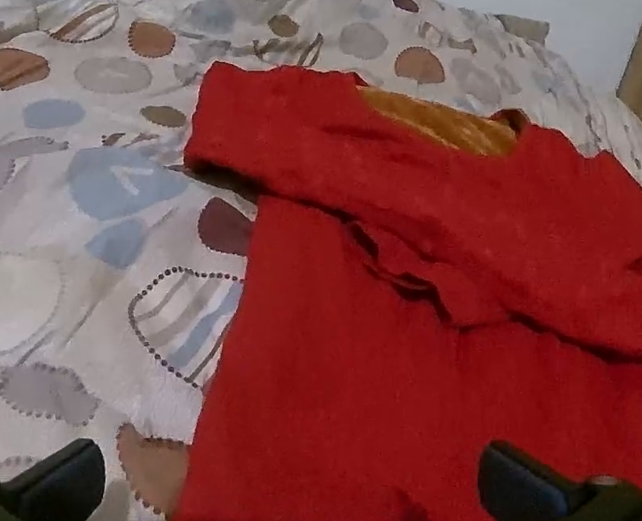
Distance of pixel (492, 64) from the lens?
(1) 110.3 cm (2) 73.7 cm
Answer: 2
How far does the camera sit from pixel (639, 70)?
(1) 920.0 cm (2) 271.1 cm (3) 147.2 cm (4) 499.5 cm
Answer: 3
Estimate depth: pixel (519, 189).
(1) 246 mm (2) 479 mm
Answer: 2
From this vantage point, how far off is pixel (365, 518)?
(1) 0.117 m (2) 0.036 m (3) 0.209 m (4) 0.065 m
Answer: 3
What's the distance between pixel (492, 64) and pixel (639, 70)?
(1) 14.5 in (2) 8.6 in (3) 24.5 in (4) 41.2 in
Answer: 4
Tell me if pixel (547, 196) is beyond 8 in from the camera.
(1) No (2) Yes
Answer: 2
